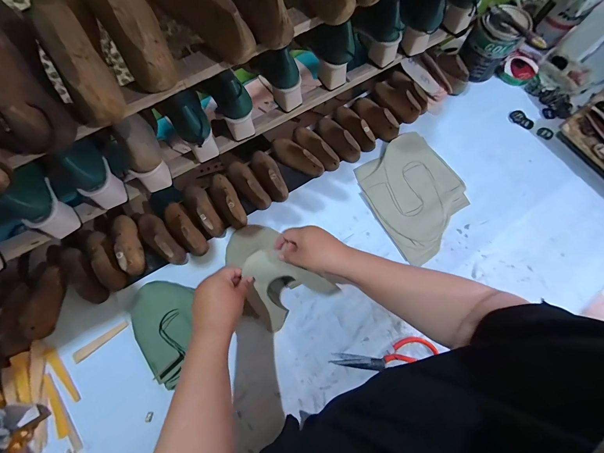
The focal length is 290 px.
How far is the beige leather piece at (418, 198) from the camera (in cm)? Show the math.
Endpoints: (365, 162), (436, 254)
Real size ≈ 26.8 cm
Size in the image = √((436 − 365)² + (254 − 162)²) = 116 px
Depth = focal length × real size / size in the image = 290 × 26.8 / 116 = 67.0 cm
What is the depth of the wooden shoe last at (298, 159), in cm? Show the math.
Endpoints: (272, 142), (322, 174)
Real size ≈ 13.6 cm
Size in the image = √((322 − 272)² + (174 − 142)²) = 59 px
Depth = focal length × real size / size in the image = 290 × 13.6 / 59 = 66.8 cm
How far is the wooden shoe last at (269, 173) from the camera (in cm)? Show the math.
Endpoints: (255, 151), (284, 201)
Real size ≈ 12.9 cm
Size in the image = √((284 − 255)² + (201 − 151)²) = 58 px
Depth = focal length × real size / size in the image = 290 × 12.9 / 58 = 64.5 cm
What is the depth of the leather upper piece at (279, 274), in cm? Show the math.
Endpoints: (232, 233), (286, 317)
Real size ≈ 19.8 cm
Size in the image = √((286 − 232)² + (317 − 233)²) = 100 px
Depth = focal length × real size / size in the image = 290 × 19.8 / 100 = 57.4 cm
